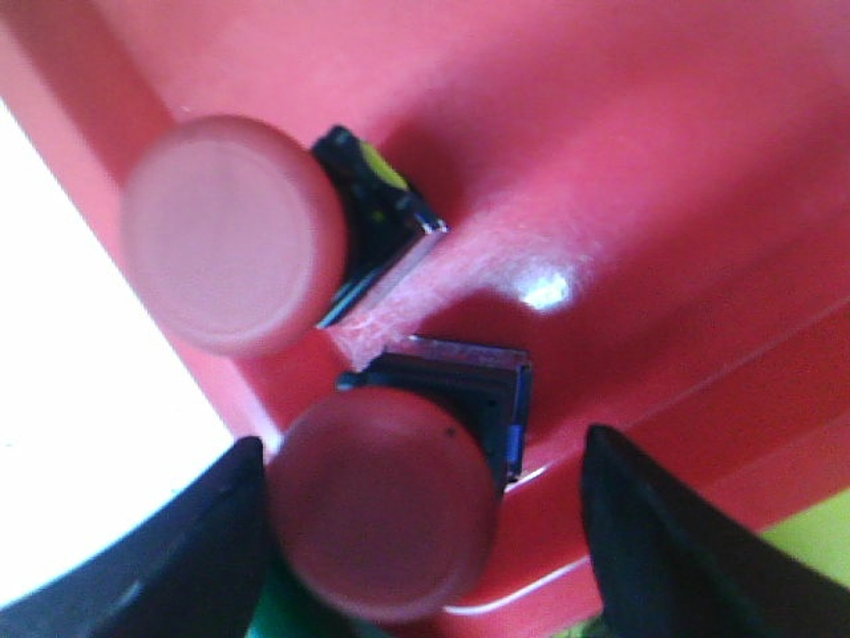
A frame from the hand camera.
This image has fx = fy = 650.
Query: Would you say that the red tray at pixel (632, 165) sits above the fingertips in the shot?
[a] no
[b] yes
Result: [b]
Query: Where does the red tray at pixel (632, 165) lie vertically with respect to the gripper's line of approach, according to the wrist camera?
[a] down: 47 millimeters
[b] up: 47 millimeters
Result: [b]
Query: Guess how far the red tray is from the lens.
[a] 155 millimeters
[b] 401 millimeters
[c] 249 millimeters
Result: [a]
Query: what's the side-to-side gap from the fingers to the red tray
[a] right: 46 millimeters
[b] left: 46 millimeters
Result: [a]
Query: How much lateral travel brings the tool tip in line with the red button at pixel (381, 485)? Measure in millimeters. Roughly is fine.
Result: Left: 9 millimeters
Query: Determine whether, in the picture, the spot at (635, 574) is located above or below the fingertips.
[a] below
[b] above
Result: [a]
